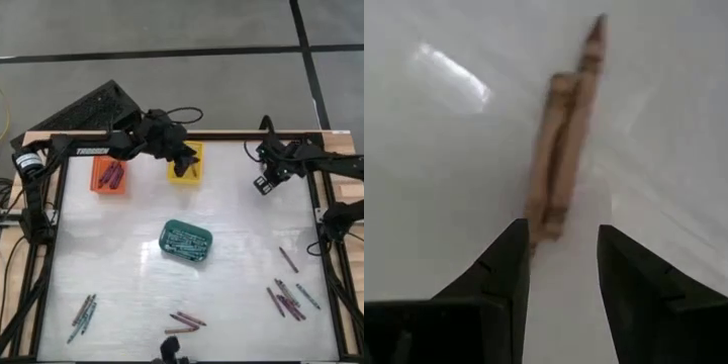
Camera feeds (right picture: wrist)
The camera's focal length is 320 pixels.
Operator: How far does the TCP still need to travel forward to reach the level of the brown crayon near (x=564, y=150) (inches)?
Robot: Approx. 1.1 in.
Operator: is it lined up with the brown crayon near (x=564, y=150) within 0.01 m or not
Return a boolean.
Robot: False
